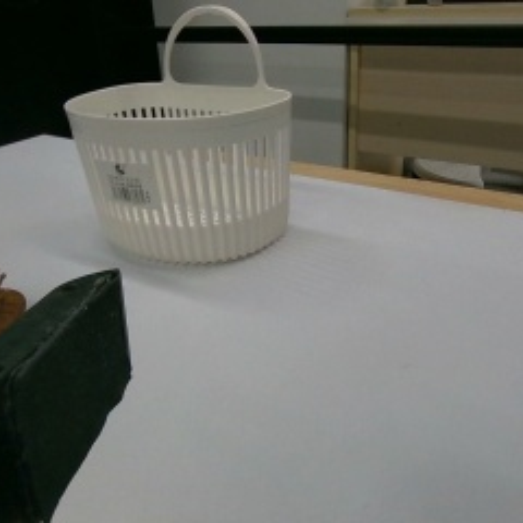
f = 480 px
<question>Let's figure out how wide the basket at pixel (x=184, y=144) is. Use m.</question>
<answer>0.140 m</answer>
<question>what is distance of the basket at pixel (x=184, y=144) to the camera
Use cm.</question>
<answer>27.6 cm</answer>
